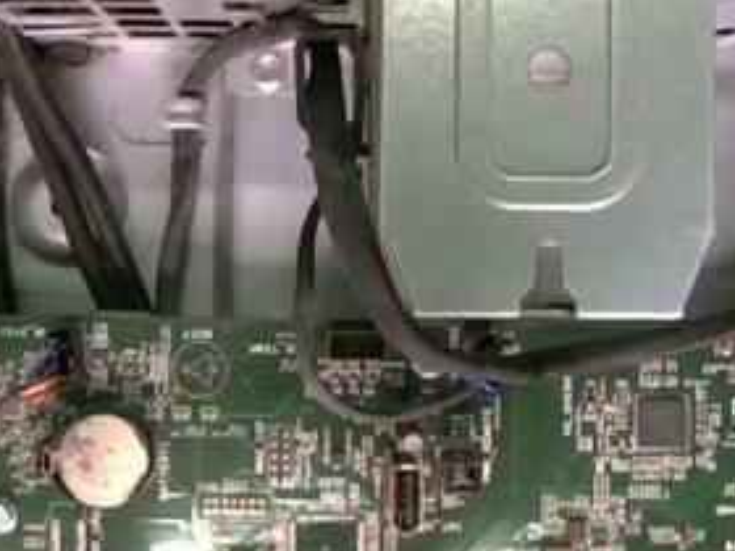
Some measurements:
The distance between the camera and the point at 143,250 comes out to 24.4 cm.
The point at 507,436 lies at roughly 23.5 cm from the camera.
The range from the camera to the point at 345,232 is 15.6 cm.
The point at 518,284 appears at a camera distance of 15.0 cm.
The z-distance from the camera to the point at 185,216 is 24.2 cm.
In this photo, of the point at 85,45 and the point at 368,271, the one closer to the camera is the point at 368,271.
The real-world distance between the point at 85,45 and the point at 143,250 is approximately 5.0 cm.
